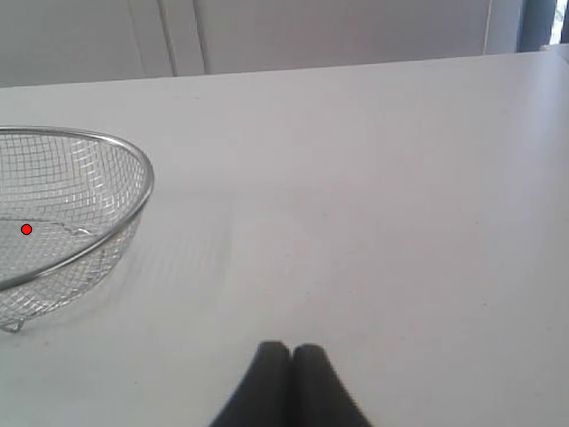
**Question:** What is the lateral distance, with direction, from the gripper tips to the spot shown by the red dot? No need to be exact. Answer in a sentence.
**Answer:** It comes to 0.20 m left.

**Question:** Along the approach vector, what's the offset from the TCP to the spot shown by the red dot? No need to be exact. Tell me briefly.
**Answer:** 0.33 m from the fingertips.

